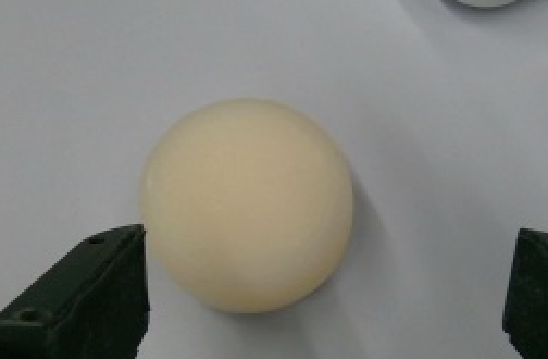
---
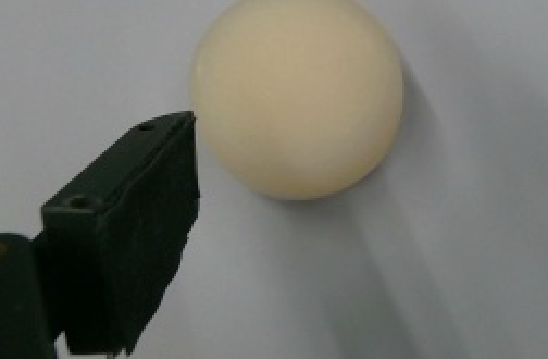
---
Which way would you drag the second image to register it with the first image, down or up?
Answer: Down
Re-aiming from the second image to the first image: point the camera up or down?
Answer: Up
